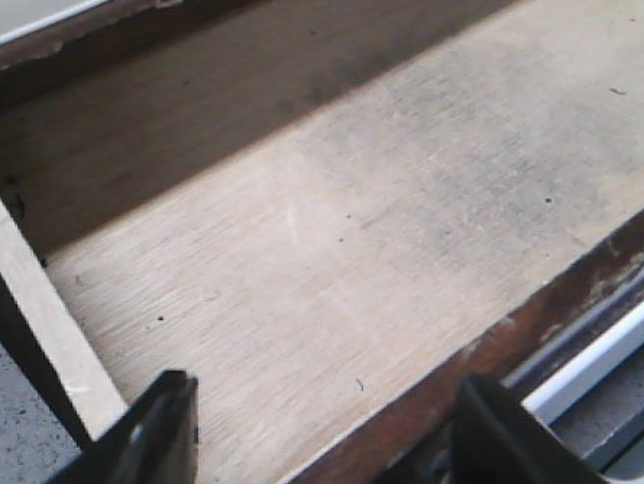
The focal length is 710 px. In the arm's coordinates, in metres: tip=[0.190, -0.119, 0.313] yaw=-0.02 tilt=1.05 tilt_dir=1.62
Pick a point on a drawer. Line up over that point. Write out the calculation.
Drawer: pixel (329, 197)
Going straight down, the gripper lands at: (328, 456)
Offset right in the image ≈ -0.005 m
Offset up in the image ≈ 0.124 m
Image right, in the arm's axes = (cos(yaw), sin(yaw)) = (cos(-0.02), sin(-0.02)) = (1.000, -0.020)
Image up, in the arm's axes = (-sin(yaw), cos(yaw)) = (0.020, 1.000)
Move = offset right · image right + offset up · image up = -0.005 · (1.000, -0.020) + 0.124 · (0.020, 1.000) = (-0.003, 0.124) m
Target = tip + move = (0.190, -0.119) + (-0.003, 0.124) = (0.187, 0.005) m
Distance to move = √((-0.003)² + 0.124²) = 0.124 m
Lined up to begin with (within 0.02 m)? 0.124 ≥ 0.02, so no
